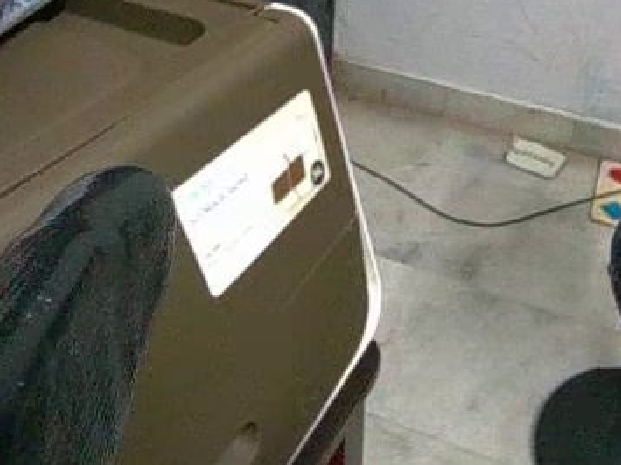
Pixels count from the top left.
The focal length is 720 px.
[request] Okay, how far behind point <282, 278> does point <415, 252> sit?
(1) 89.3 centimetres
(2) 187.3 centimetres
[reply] (1) 89.3 centimetres
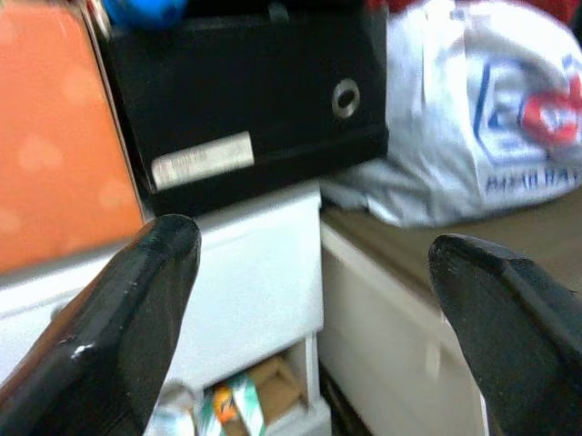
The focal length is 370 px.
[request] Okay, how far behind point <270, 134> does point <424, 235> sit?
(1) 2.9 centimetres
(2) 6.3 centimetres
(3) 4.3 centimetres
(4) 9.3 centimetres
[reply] (4) 9.3 centimetres
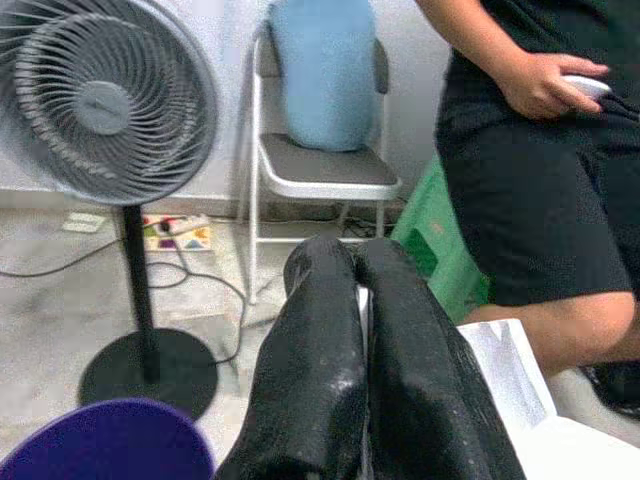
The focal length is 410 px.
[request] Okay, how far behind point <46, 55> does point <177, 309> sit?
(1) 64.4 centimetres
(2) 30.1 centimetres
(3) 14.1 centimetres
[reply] (1) 64.4 centimetres
